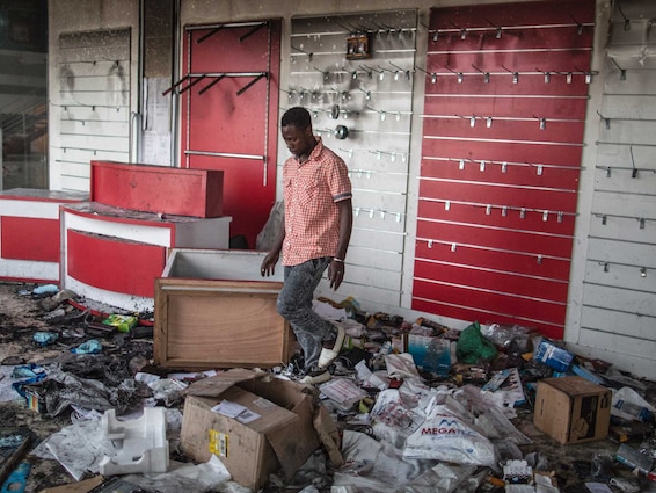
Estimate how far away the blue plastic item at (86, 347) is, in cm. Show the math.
Endpoints: (71, 350), (101, 344)
True span ≈ 24.9 cm
Span in pixels = sqrt((101 - 71)^2 + (350 - 344)^2) = 31 px
Focal length ≈ 680 px
Depth = focal length * true span / span in pixels = 680 * 24.9 / 31 = 546.2 cm
